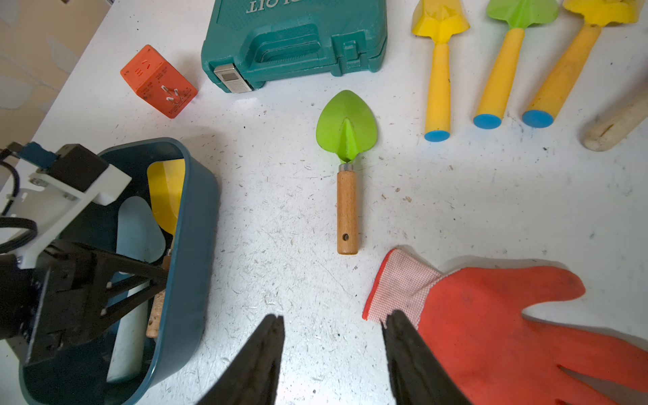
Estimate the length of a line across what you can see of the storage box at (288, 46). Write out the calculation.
Physical size ~ 23.8 cm
Edges: (203, 46), (385, 46)
Size in pixels = 385 - 203 = 182 px
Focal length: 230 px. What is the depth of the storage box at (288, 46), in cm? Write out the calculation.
Distance = focal length * physical size / size in pixels = 230 * 23.8 / 182 = 30.1 cm
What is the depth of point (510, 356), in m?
0.18
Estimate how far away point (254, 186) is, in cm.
28.9
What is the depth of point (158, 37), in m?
0.43
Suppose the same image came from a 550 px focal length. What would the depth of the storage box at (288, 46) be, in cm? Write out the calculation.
Distance = focal length * physical size / size in pixels = 550 * 23.8 / 182 = 71.9 cm
